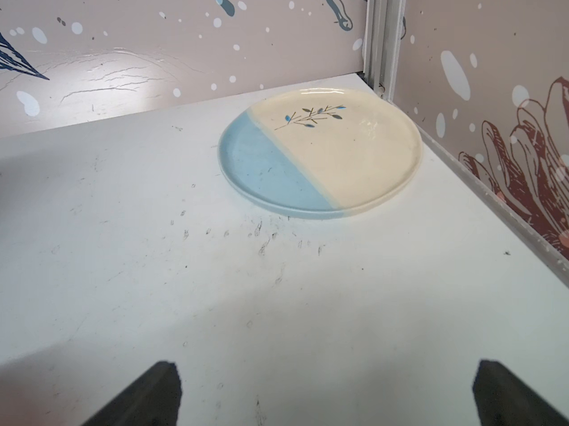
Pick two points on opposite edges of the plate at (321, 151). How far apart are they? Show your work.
True size ~ 20.4 cm
Edge pixels: (219, 160), (421, 146)
Size in the image = sqrt((421 - 219)**2 + (160 - 146)**2) = 202 px
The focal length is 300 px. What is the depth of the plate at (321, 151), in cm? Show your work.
Depth = focal length * true size / size in the image = 300 * 20.4 / 202 = 30.3 cm
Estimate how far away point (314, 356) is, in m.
0.183
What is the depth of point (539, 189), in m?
0.297
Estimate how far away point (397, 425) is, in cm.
15.9
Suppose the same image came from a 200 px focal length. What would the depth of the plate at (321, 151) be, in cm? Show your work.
Depth = focal length * true size / size in the image = 200 * 20.4 / 202 = 20.2 cm
